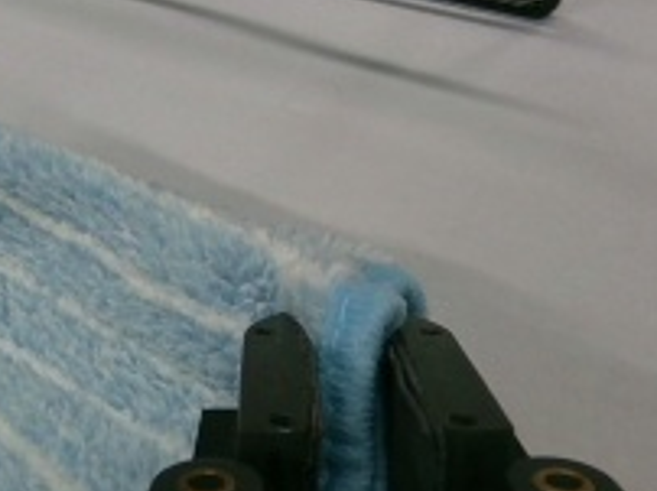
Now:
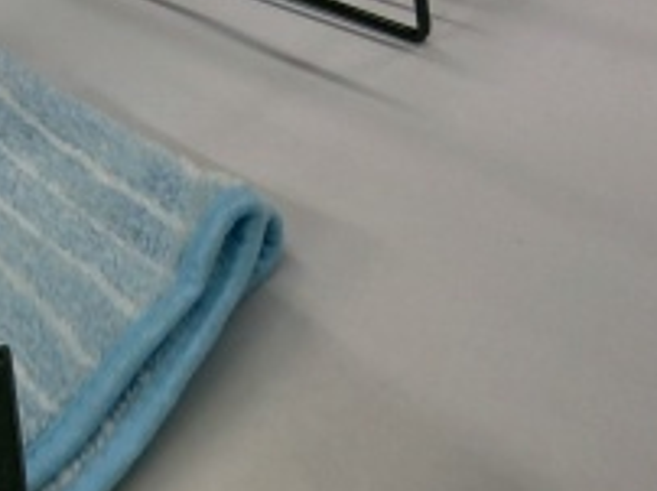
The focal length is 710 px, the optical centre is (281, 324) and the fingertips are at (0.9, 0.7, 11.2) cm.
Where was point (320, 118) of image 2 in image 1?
[429, 140]
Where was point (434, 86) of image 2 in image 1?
[581, 77]
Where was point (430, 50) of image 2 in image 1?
[561, 27]
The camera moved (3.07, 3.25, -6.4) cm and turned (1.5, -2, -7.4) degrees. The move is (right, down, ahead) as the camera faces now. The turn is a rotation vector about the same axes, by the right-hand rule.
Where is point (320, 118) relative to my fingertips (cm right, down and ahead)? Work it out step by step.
Same point in image 1: (429, 140)
Lens distortion: small
Without the rotation = (429, 140) rotated by (-1.5, 2, 7.4) degrees = (475, 180)
Shift in x = 475 − 320 = 155 px
Pixels from centre = 475 − 281 = 194 px
Depth = (focal length × move right − pixels from centre × move ahead) ÷ shift = (710 × 3.07 − 194 × (-6.4)) ÷ 155 = (2179.7 − (-1241.6)) ÷ 155 = 3421.3 ÷ 155 = 22.1 cm
Right of the camera = (x − centre x) × depth ÷ focal length = (320 − 281) × 22.1 ÷ 710 = 1.2 cm
Down from the camera = (y − centre y) × depth ÷ focal length = (118 − 324) × 22.1 ÷ 710 = -6.4 cm
From the fingertips = (right, down, depth) − fingertips = (1.2, -6.4, 22.1) − (0.9, 0.7, 11.2) = (0.3, -7.1, 10.9) cm
Would the fingertips close on that exact spot? no
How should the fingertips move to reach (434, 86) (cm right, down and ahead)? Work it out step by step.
Same point in image 1: (581, 77)
Lens distortion: small
Without the rotation = (581, 77) rotated by (-1.5, 2, 7.4) degrees = (637, 136)
Shift in x = 637 − 434 = 203 px
Pixels from centre = 637 − 281 = 356 px
Depth = (focal length × move right − pixels from centre × move ahead) ÷ shift = (710 × 3.07 − 356 × (-6.4)) ÷ 203 = (2179.7 − (-2278.4)) ÷ 203 = 4458.1 ÷ 203 = 22.0 cm
Right of the camera = (x − centre x) × depth ÷ focal length = (434 − 281) × 22.0 ÷ 710 = 4.7 cm
Down from the camera = (y − centre y) × depth ÷ focal length = (86 − 324) × 22.0 ÷ 710 = -7.4 cm
From the fingertips = (right, down, depth) − fingertips = (4.7, -7.4, 22.0) − (0.9, 0.7, 11.2) = (3.8, -8.1, 10.8) cm
Would the fingertips close on that exact spot? no
